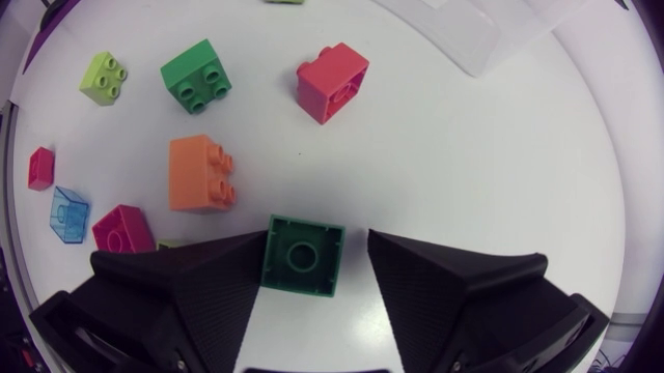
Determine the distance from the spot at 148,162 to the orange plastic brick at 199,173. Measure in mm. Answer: About 64 millimetres
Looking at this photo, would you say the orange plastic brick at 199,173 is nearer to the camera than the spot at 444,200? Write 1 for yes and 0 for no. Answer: 1
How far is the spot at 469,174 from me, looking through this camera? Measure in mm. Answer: About 132 millimetres
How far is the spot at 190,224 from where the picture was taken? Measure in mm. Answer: About 113 millimetres
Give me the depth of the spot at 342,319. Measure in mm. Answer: About 109 millimetres
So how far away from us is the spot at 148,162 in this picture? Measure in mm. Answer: About 117 millimetres
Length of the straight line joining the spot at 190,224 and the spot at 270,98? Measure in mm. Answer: About 85 millimetres
